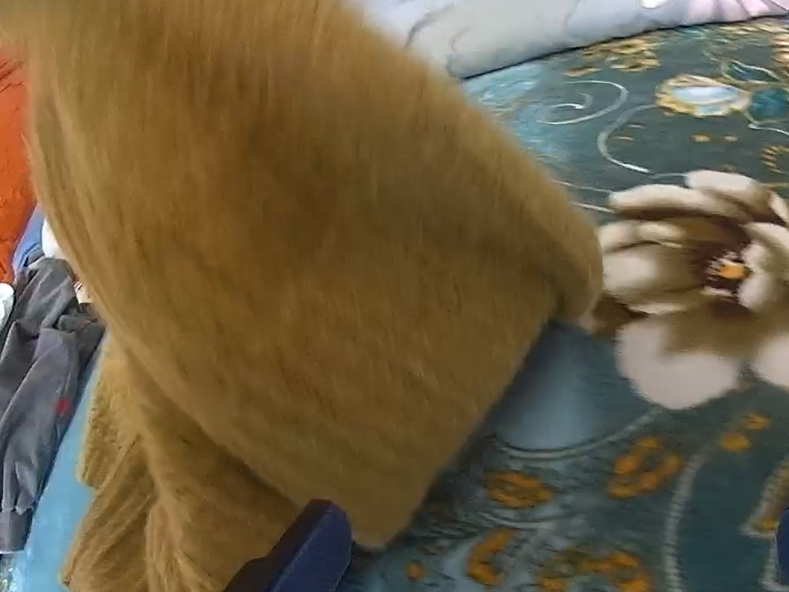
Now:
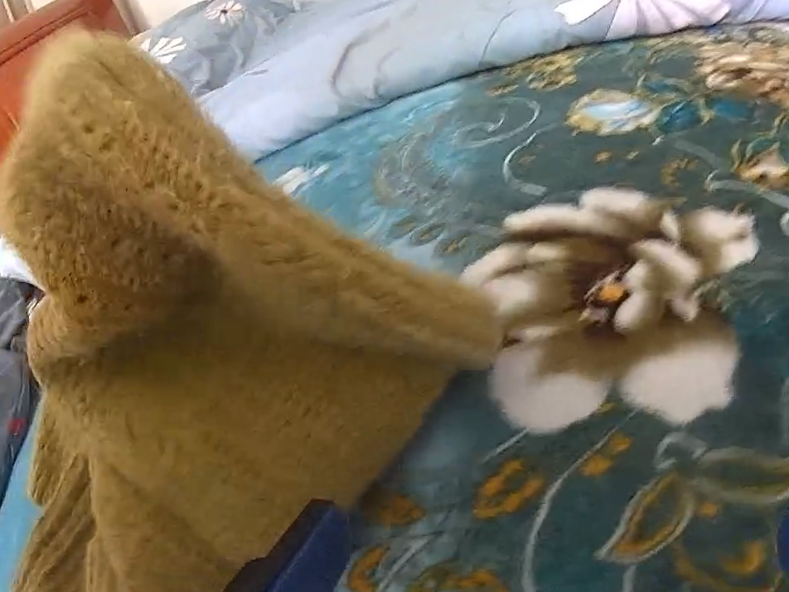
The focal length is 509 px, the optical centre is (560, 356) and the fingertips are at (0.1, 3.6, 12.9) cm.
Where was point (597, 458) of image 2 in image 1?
[734, 436]
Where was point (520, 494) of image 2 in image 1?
[656, 472]
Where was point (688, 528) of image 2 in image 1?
out of view
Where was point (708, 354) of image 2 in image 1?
out of view
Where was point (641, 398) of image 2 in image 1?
[773, 376]
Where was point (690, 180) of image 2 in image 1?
out of view
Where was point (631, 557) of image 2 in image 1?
[774, 533]
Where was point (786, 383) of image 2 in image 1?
out of view
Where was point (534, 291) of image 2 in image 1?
[653, 268]
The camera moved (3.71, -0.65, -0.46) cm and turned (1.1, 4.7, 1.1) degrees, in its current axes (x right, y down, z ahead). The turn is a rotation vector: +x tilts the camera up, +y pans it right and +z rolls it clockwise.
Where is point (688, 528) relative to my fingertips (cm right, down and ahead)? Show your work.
Match in image 1: out of view, so can't triangulate
Depth ≈ 16.7 cm
Right of the camera ≈ 4.5 cm
Down from the camera ≈ 6.0 cm
From the fingertips = (right, down, depth) - fingertips = (4.5, 6.0, 16.7) - (0.1, 3.6, 12.9) = (4.4, 2.4, 3.8) cm
Would closing now pinch that exact spot? no
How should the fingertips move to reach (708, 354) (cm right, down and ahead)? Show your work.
Match in image 1: out of view, so can't triangulate
Depth ≈ 20.8 cm
Right of the camera ≈ 6.2 cm
Down from the camera ≈ -0.1 cm
From the fingertips = (right, down, depth) - fingertips = (6.2, -0.1, 20.8) - (0.1, 3.6, 12.9) = (6.1, -3.7, 7.9) cm
Would closing now pinch that exact spot? no
